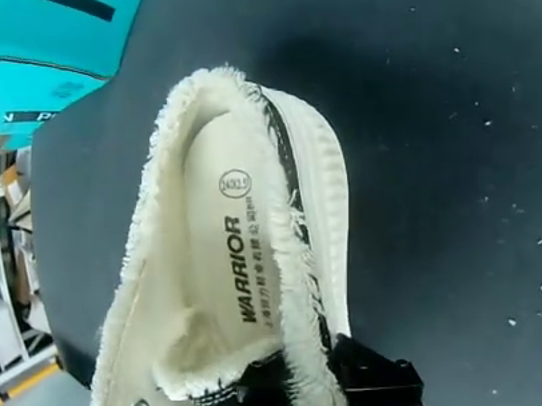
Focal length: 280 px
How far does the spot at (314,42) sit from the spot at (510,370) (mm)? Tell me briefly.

Looks like 209 millimetres.

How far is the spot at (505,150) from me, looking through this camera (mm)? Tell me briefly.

I'd estimate 94 millimetres.

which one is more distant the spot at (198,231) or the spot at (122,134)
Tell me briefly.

Looks like the spot at (122,134).

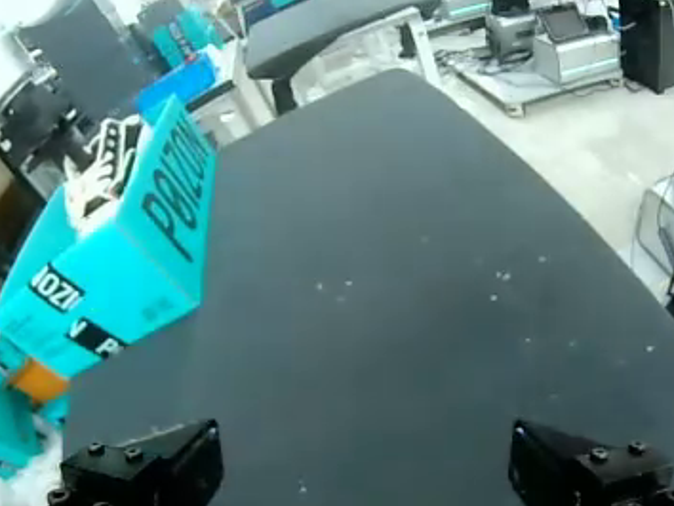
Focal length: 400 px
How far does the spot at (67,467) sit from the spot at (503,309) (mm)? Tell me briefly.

Looks like 311 millimetres.

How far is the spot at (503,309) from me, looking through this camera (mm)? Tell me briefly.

I'd estimate 305 millimetres.

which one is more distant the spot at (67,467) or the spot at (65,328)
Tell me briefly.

Looks like the spot at (65,328).

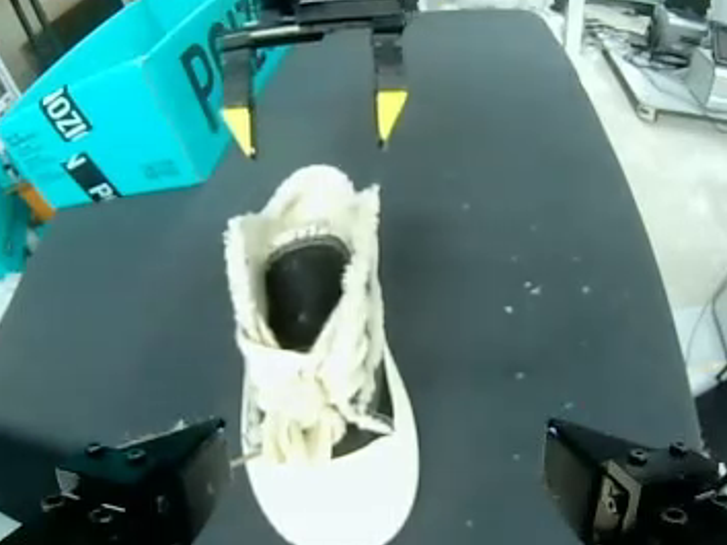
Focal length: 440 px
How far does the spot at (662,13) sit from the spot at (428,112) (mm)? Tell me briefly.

Looks like 2081 millimetres.

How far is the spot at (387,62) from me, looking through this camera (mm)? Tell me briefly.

I'd estimate 271 millimetres.

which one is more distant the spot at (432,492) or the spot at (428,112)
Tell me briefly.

Looks like the spot at (428,112).

